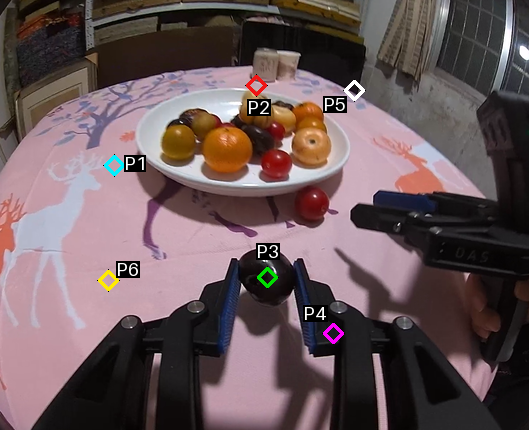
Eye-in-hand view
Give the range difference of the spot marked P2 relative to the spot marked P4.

Around 41.0 centimeters

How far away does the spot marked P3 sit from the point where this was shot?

Around 10.5 centimeters

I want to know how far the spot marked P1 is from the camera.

Around 21.7 centimeters

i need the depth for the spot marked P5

Around 149.9 centimeters

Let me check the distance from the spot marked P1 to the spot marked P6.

Around 15.3 centimeters

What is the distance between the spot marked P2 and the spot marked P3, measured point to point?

Around 51.0 centimeters

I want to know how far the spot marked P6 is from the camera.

Around 13.0 centimeters

